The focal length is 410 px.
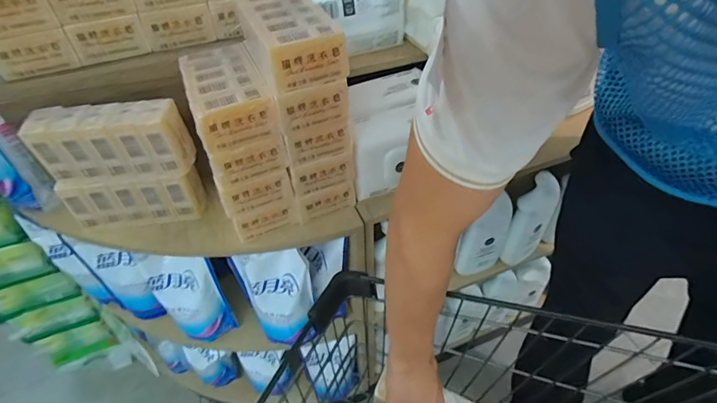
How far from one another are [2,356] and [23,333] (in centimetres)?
27.1

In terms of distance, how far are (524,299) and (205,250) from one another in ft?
2.79

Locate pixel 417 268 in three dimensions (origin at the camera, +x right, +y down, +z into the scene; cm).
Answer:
(5.1, 5.8, 35.0)

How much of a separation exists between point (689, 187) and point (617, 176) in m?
0.09

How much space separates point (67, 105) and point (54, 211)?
18.7 centimetres

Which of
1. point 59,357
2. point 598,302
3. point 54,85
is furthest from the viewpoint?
point 59,357

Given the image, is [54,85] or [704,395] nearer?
[54,85]

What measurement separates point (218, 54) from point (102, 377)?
107.0cm

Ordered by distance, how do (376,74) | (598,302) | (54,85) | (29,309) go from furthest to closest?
(29,309), (376,74), (598,302), (54,85)

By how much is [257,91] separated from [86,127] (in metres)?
0.21

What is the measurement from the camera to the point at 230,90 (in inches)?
18.06

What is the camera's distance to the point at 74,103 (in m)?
0.53

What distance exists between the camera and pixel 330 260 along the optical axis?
681 mm

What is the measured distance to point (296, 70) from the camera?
1.432 feet

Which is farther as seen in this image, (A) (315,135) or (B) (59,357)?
(B) (59,357)

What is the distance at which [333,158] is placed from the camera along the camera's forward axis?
53.5 cm

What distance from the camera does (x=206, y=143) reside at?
0.45 metres

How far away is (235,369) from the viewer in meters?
1.01

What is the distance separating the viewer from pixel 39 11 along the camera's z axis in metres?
0.48

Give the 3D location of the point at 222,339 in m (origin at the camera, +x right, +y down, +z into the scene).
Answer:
(-0.262, 0.265, 0.782)

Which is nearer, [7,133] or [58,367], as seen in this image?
[7,133]

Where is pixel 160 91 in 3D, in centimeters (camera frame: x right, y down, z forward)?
(-27.3, -15.2, 56.0)

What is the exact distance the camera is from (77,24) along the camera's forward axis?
0.50 m
